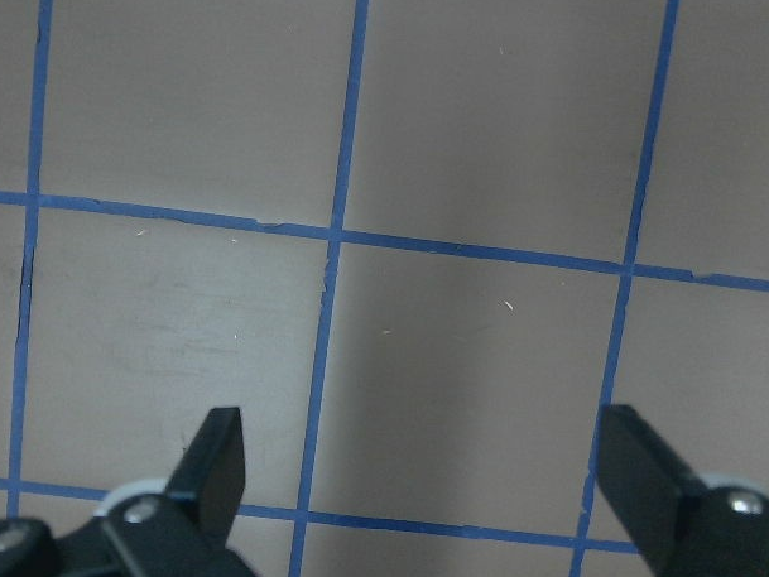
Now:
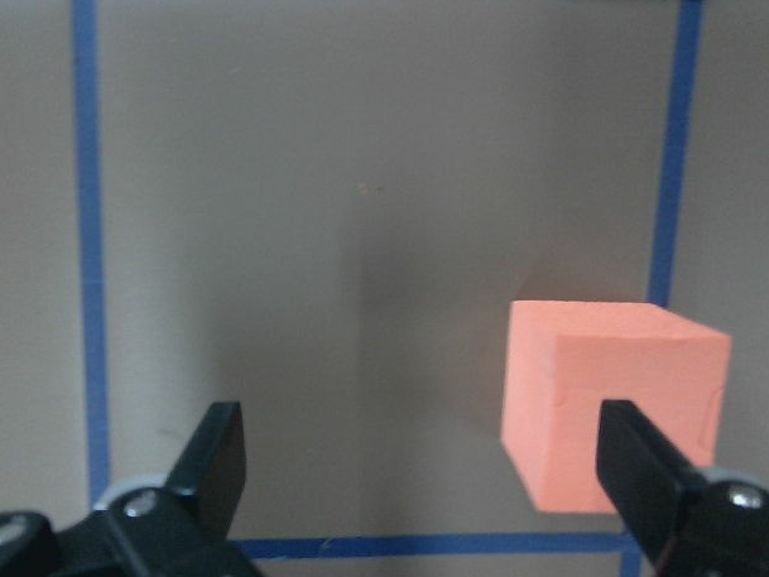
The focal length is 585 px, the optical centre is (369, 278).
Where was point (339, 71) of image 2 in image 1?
[512, 18]
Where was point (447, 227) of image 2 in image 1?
[556, 105]
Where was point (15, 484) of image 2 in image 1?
[314, 210]
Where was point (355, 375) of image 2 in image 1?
[498, 176]
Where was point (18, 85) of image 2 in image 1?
[352, 3]
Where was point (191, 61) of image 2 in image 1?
[440, 3]
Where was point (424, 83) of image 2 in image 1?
[554, 30]
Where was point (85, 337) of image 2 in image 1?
[364, 136]
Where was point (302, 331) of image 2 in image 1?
[475, 149]
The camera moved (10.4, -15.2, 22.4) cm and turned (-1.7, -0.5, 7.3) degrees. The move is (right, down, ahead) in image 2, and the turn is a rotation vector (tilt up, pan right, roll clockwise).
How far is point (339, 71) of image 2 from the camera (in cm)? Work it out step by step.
Match in image 1: (512, 18)
Lens distortion: small
Corrected for the turn = (512, 18) rotated by (1.7, 0.5, -7.3) degrees = (484, -20)
Shift in x = 484 − 339 = 145 px
Pixels from centre = 484 − 369 = 115 px
Depth = (focal length × move right − pixels from centre × move ahead) / shift = (585 × 10.4 − 115 × 22.4) / 145 = (6084 − 2576) / 145 = 3508 / 145 = 24.2 cm
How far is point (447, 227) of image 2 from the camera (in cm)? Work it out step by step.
Match in image 1: (556, 105)
Lens distortion: small
Corrected for the turn = (556, 105) rotated by (1.7, 0.5, -7.3) degrees = (539, 62)
Shift in y = 62 − 227 = -165 px
Pixels from centre = 62 − 278 = -216 px
Depth = (focal length × move down − pixels from centre × move ahead) / shift = (585 × (-15.2) − (-216) × 22.4) / (-165) = (-8892 − (-4838.4)) / (-165) = -4053.6 / (-165) = 24.6 cm
